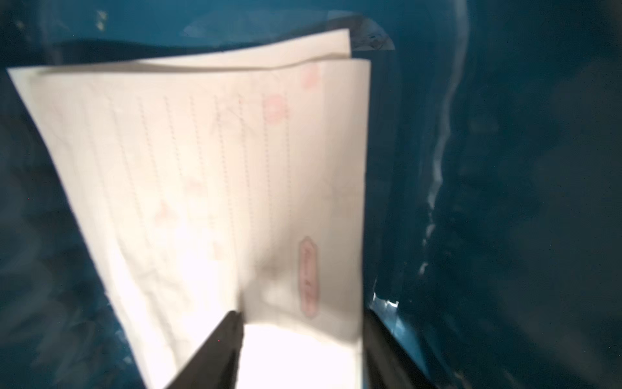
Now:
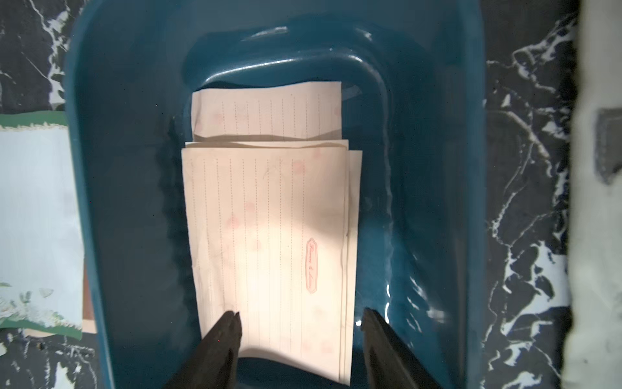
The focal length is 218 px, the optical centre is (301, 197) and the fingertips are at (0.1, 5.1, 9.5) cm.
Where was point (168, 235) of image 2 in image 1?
[41, 256]
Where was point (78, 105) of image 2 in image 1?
out of view
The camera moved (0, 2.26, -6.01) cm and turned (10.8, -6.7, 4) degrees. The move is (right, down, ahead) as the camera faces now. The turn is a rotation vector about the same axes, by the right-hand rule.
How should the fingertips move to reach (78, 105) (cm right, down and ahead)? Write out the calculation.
In image 1: out of view, so can't triangulate
Depth by eye ≈ 9.6 cm
Right of the camera ≈ -9.9 cm
Down from the camera ≈ -3.8 cm
Offset = (right, down, depth) − fingertips = (-9.9, -3.8, 9.6) − (0.1, 5.1, 9.5) = (-10.0, -8.9, 0.1) cm
Between the fingers? no
